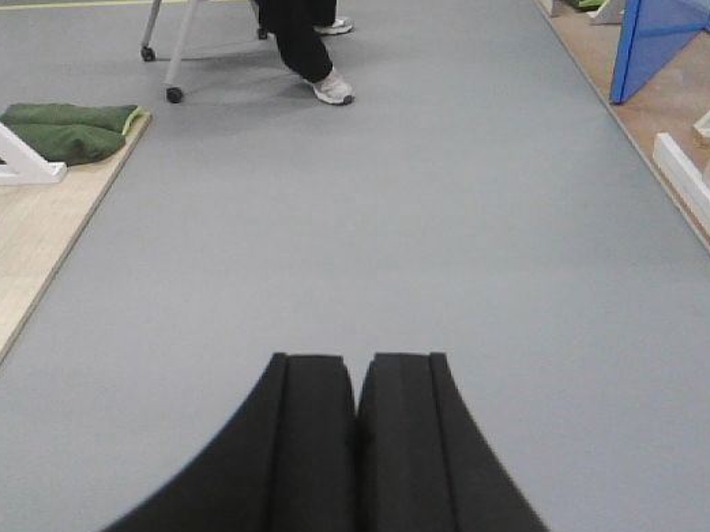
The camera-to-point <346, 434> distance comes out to twelve centimetres.
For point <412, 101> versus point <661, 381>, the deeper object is point <412, 101>.
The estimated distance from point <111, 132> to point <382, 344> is one hundred twenty-six centimetres.
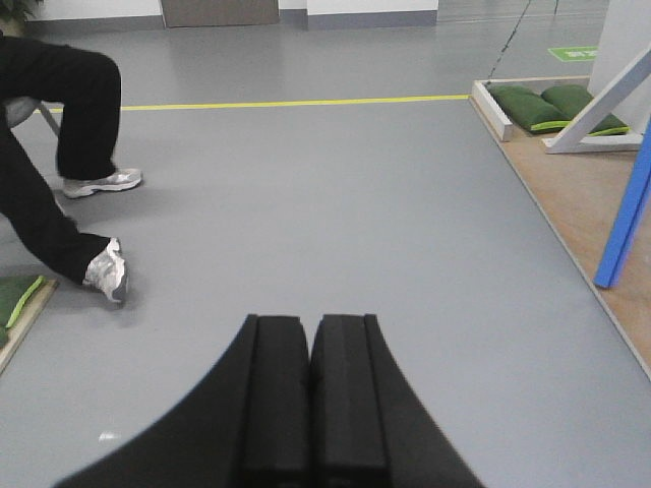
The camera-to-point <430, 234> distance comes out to one hundred sixty-one centimetres.
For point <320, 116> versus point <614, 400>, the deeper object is point <320, 116>.
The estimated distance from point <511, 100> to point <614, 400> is one hundred fifty-one centimetres.
